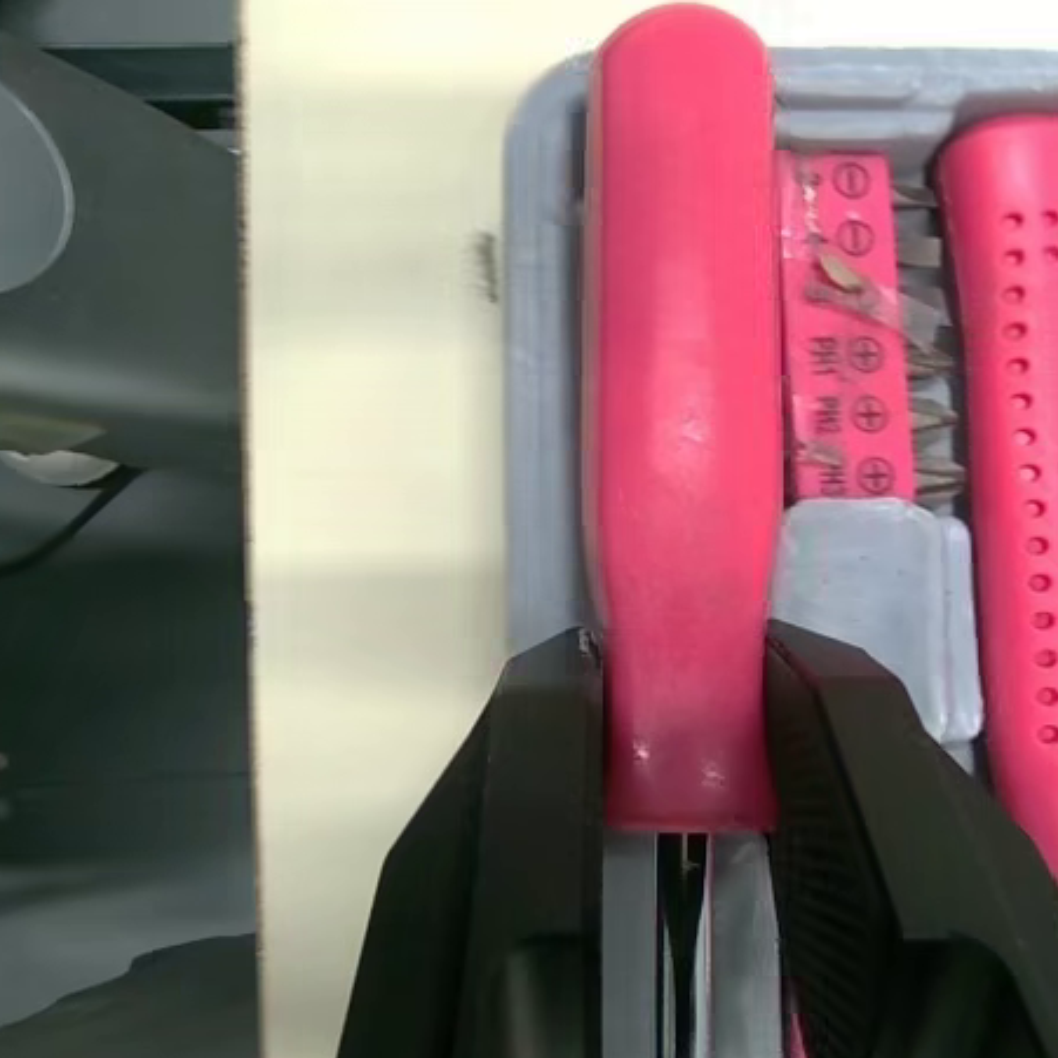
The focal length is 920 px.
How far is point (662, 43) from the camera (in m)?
0.094
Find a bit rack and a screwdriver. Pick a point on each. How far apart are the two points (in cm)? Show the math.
Bit rack: pixel (850, 355), depth ≈ 11.5 cm
Screwdriver: pixel (676, 423), depth ≈ 9.0 cm
Difference across the image ≈ 2.7 cm
Depth difference = 11.5 − 9.0 = 2.5 cm
Straight-line distance = √(difference across the image² + depth difference²) = √(2.7² + 2.5²) = 3.7 cm
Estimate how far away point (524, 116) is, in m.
0.112
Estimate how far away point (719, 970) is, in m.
0.108
